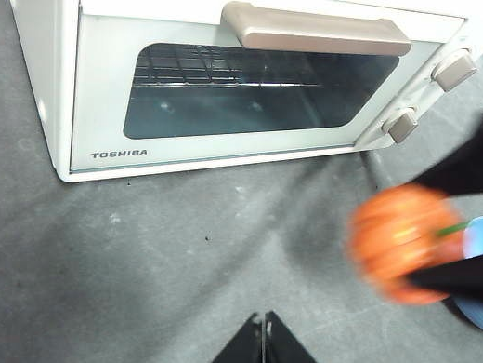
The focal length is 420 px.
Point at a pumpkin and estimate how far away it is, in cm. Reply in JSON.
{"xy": [397, 239], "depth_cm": 27.5}
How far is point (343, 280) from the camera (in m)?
0.416
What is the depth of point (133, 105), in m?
0.285
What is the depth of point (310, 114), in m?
0.423
